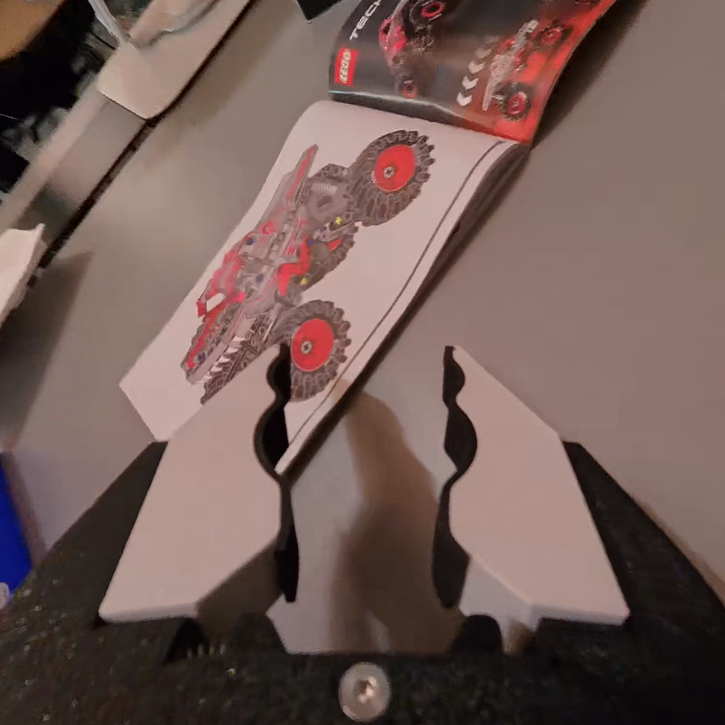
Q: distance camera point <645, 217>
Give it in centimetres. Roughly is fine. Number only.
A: 14
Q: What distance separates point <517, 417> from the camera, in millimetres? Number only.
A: 99
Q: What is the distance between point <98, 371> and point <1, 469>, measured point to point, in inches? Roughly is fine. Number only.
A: 4
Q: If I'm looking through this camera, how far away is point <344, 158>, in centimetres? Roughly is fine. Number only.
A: 21
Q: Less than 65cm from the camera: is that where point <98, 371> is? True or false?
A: true
